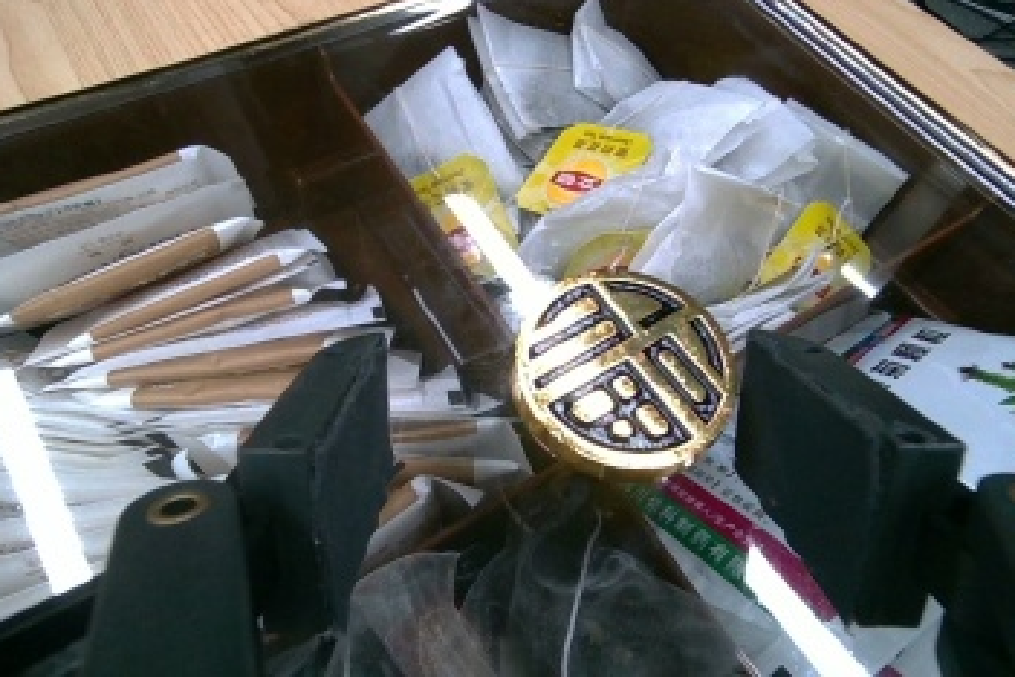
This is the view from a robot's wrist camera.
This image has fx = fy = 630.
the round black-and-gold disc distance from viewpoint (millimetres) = 91
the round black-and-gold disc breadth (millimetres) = 30
